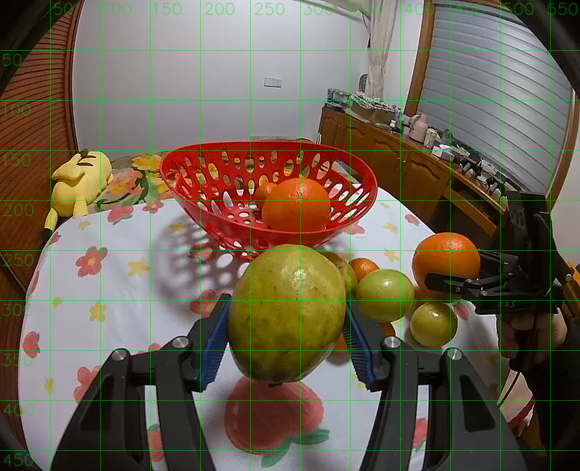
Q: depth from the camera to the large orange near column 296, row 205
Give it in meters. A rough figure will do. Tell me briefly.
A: 0.24 m.
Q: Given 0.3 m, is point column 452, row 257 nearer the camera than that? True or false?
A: True.
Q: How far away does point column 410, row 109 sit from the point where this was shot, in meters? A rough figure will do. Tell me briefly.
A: Approximately 1.50 m.
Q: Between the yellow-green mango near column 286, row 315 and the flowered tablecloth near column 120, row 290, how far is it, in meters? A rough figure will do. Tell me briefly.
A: About 0.21 m.
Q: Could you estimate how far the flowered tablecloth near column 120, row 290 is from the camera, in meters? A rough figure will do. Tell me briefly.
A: Somewhere near 0.19 m.
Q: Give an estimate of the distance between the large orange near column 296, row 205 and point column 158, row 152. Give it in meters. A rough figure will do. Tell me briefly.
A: Estimated: 1.26 m.
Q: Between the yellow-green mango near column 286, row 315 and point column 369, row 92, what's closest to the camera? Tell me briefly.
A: Closer: the yellow-green mango near column 286, row 315
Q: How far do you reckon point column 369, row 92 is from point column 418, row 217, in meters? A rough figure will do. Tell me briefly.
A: Somewhere around 1.30 m.
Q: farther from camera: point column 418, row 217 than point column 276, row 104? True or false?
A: False.
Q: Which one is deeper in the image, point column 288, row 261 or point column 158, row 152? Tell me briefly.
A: Point column 158, row 152 lies farther out.
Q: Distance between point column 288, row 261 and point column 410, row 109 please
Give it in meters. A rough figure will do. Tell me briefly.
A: Approximately 2.13 m.
